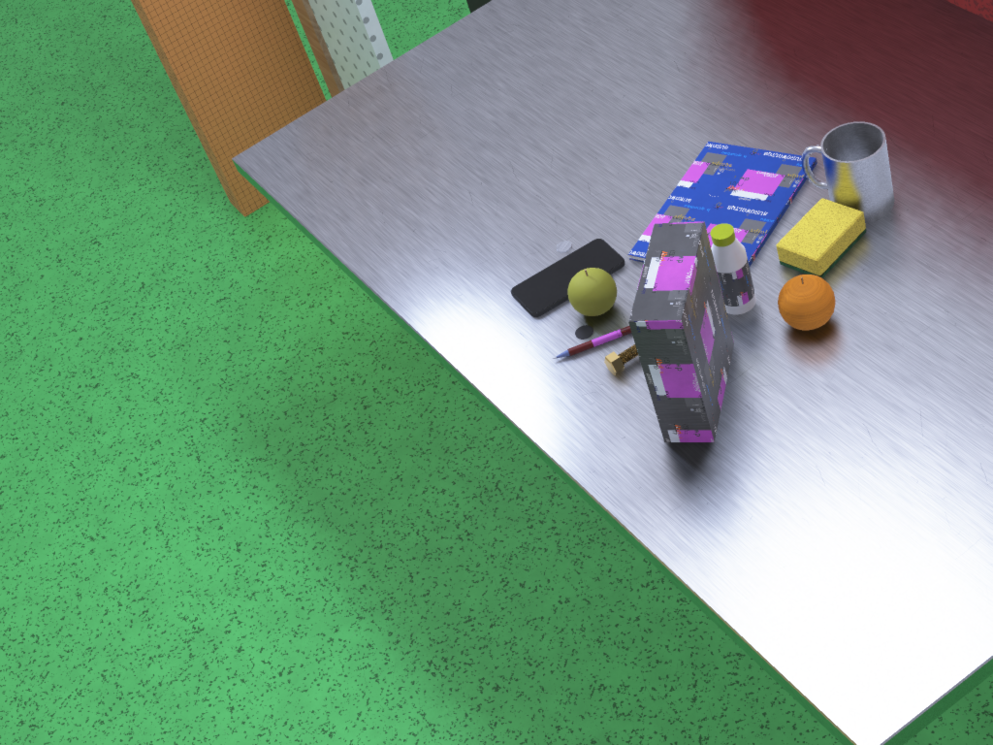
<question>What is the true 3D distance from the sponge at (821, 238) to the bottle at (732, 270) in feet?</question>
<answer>About 0.5 ft apart.</answer>
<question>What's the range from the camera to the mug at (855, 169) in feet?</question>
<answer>I'd estimate 7.2 ft.</answer>
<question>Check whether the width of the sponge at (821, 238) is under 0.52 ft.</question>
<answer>Yes.</answer>
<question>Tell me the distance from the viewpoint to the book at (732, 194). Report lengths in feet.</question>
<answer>Depth: 7.7 ft.</answer>
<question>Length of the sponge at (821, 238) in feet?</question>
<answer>Estimated 0.4 ft.</answer>
